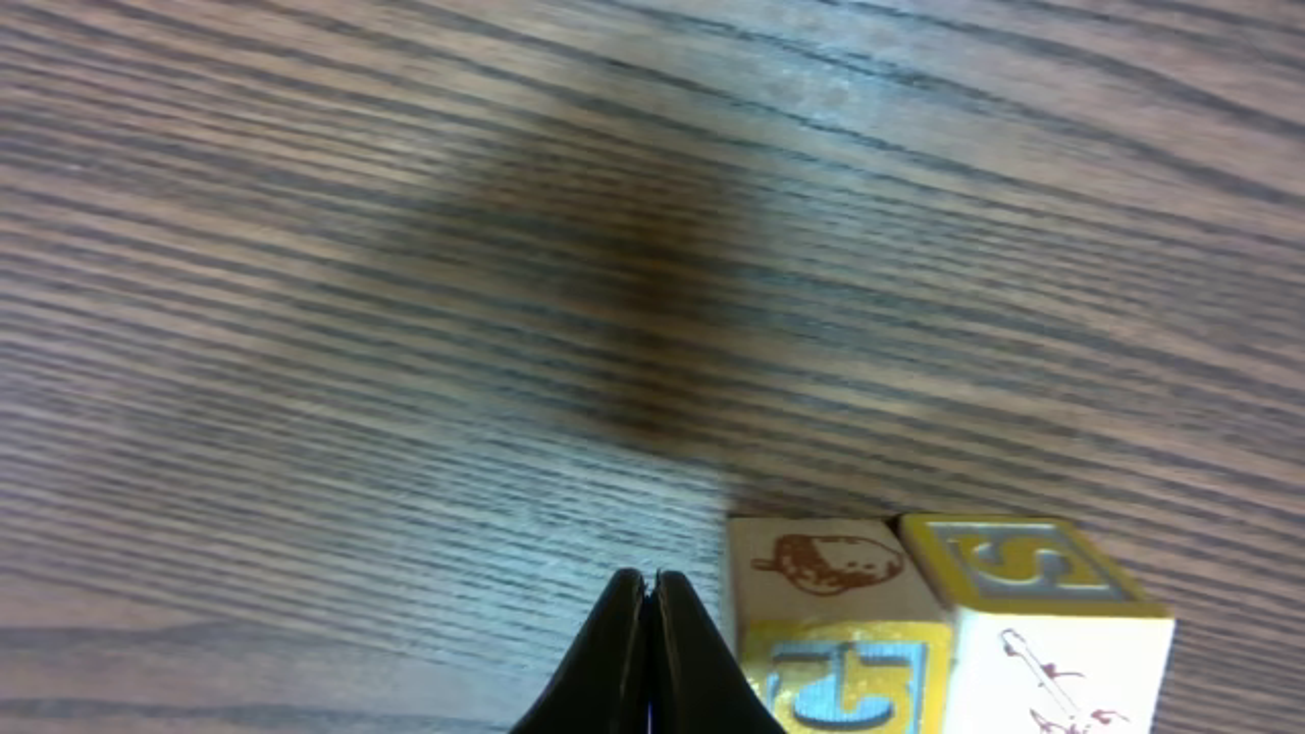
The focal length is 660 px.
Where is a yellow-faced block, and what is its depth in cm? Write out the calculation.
Pixel: (845, 631)
Edges: (734, 624), (948, 628)
Apparent size = √((948 − 734)² + (628 − 624)²) = 214 px
Actual size ≈ 3.0 cm
Distance = focal length × actual size ÷ apparent size = 660 × 3.0 ÷ 214 = 9.3 cm
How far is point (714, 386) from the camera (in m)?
0.115
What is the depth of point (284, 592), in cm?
13.0
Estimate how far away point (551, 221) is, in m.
0.109
